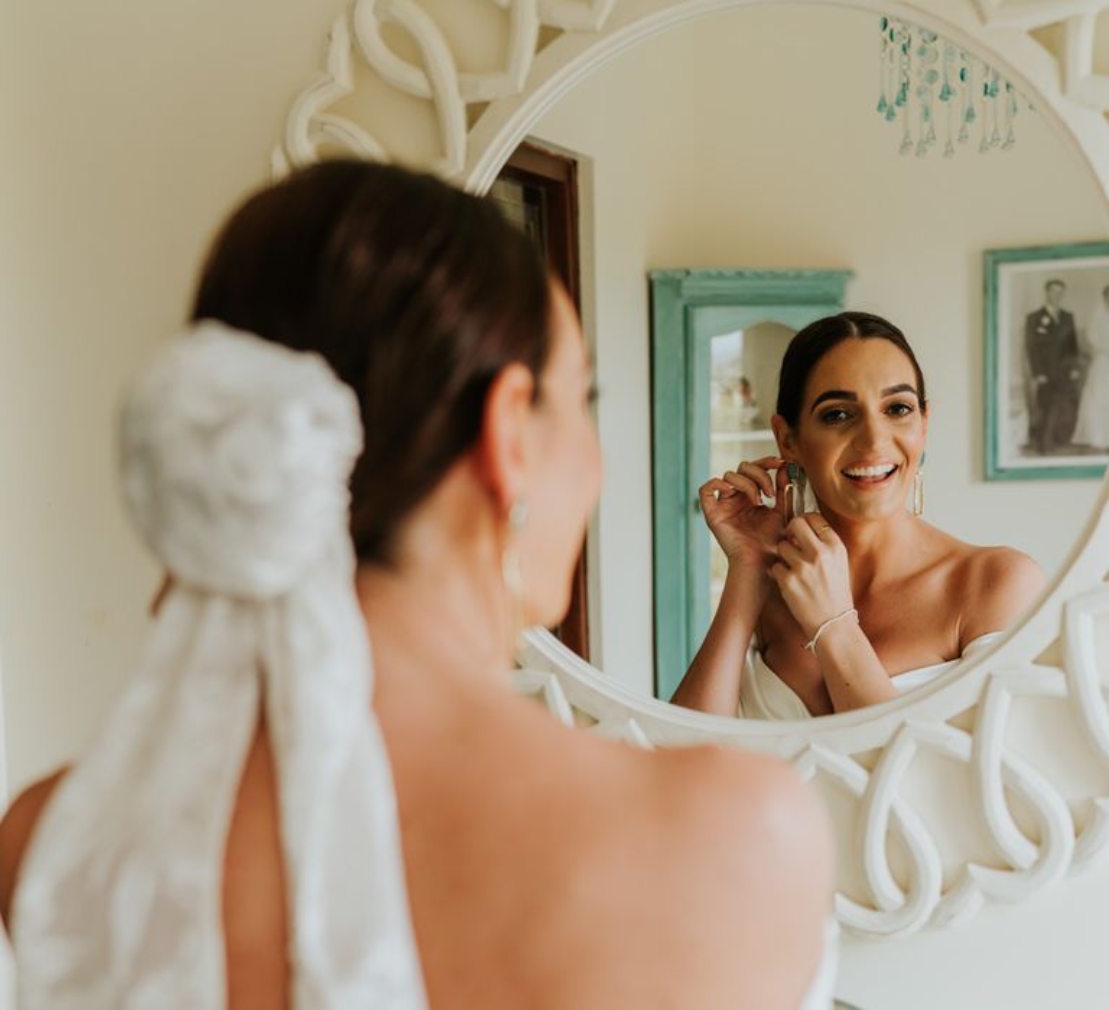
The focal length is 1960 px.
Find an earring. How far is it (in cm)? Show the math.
Location: (514, 570)
Edges: (514, 650), (517, 498)
Span in pixels = sqrt((517 - 514)^2 + (650 - 498)^2) = 152 px
True span ≈ 6.5 cm
Depth = focal length * true span / span in pixels = 1960 * 6.5 / 152 = 83.8 cm
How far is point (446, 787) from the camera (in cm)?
78.0
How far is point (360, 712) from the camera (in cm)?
77.9
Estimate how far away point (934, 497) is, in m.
1.137
